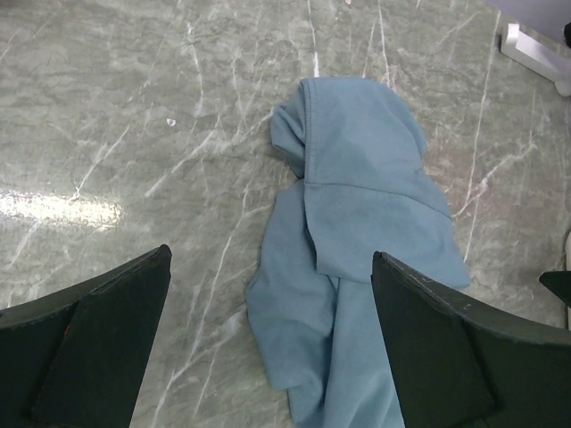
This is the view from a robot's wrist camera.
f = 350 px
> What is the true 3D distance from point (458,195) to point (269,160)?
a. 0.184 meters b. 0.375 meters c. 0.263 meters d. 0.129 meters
c
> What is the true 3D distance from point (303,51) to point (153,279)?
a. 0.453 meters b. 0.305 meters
b
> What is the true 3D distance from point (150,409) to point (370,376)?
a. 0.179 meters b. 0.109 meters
a
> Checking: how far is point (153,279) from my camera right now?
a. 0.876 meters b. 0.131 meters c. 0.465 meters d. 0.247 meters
b
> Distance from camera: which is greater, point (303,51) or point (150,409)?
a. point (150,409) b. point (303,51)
b
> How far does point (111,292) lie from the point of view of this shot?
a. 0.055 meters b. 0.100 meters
b
